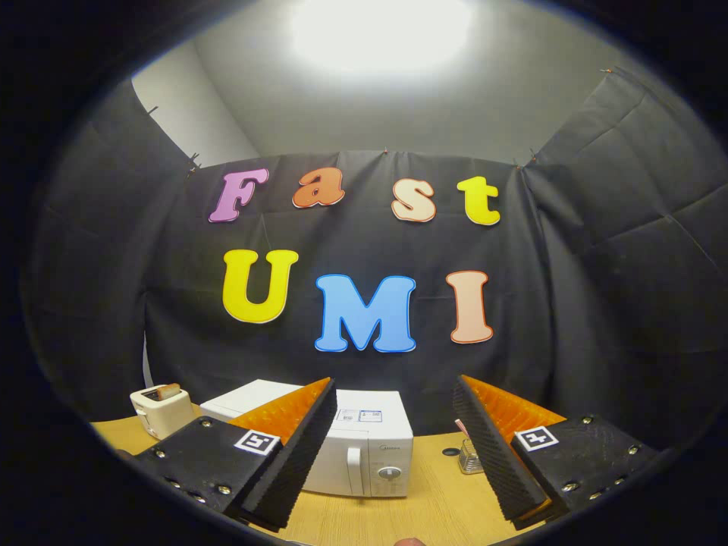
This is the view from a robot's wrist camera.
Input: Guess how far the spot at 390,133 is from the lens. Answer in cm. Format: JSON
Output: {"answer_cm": 216.6}
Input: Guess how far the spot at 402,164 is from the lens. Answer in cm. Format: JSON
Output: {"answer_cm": 105.7}
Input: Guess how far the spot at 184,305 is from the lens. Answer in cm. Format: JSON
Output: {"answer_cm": 85.1}
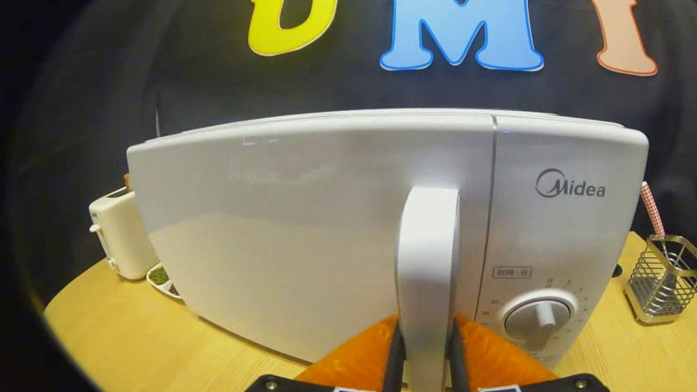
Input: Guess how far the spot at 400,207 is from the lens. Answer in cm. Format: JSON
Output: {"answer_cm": 11.9}
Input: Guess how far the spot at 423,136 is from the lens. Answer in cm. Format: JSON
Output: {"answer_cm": 10.5}
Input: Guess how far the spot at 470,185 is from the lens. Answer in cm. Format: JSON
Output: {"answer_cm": 10.5}
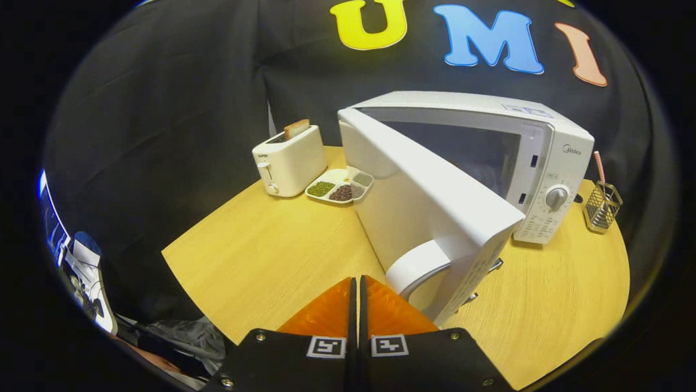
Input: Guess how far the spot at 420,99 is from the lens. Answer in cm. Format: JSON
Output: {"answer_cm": 33.6}
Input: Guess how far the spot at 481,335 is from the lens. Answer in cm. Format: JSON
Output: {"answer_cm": 18.6}
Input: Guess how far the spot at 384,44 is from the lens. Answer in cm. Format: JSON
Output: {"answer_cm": 58.8}
